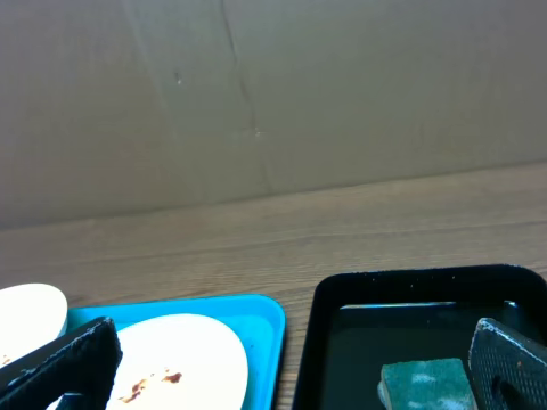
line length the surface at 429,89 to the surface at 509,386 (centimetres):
52.4
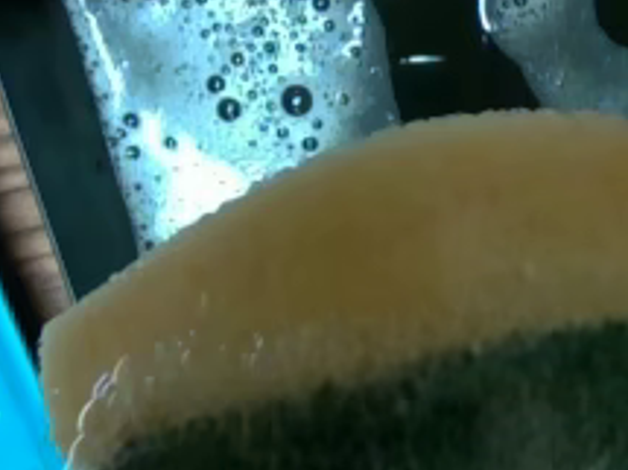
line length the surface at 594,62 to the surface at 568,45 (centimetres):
0.7
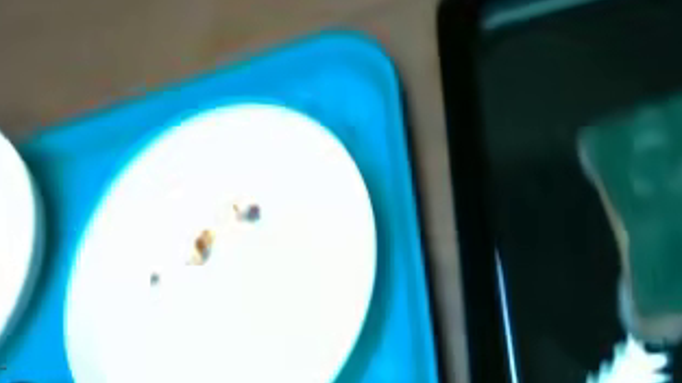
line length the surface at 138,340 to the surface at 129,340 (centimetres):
0.5
